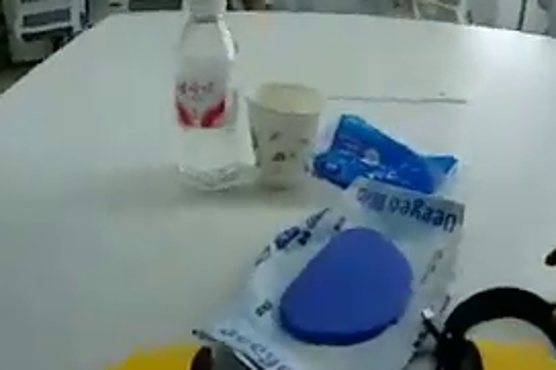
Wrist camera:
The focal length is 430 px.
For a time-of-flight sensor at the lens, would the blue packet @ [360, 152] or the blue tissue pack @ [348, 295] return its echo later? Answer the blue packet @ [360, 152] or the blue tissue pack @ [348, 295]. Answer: the blue packet
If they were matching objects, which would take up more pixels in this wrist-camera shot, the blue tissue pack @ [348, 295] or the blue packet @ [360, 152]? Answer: the blue tissue pack
